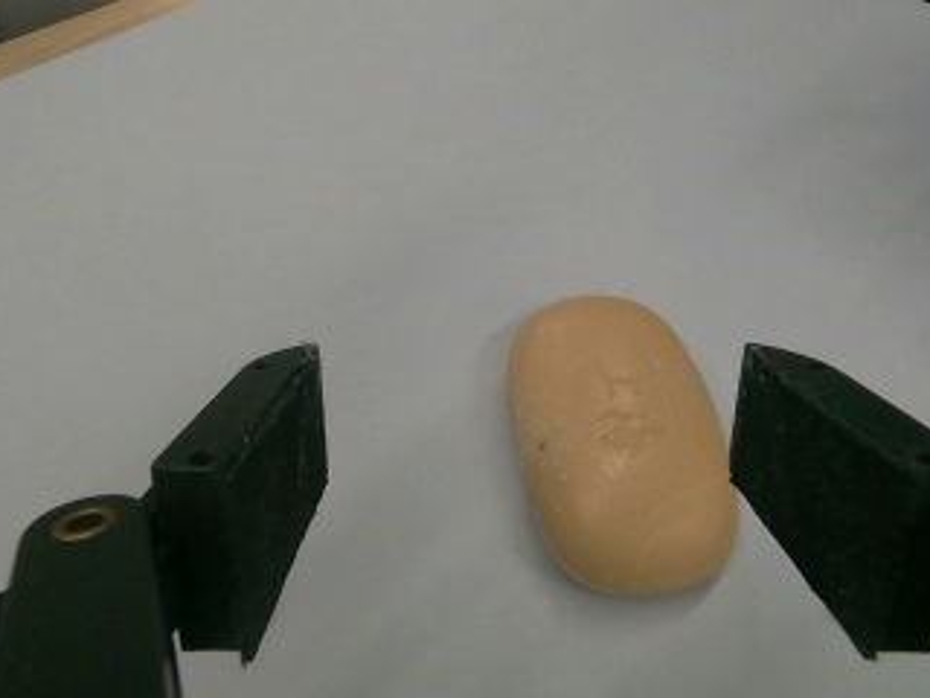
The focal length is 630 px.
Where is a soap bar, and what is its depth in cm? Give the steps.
Position in the image: (617, 437)
Endpoints: (584, 297), (658, 594)
Apparent span = sqrt((658 - 584)^2 + (594 - 297)^2) = 306 px
Actual span ≈ 8.8 cm
Distance = focal length * actual span / apparent span = 630 * 8.8 / 306 = 18.1 cm
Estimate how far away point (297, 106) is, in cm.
29.3
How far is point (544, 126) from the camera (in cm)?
28.3
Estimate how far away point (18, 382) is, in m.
0.211
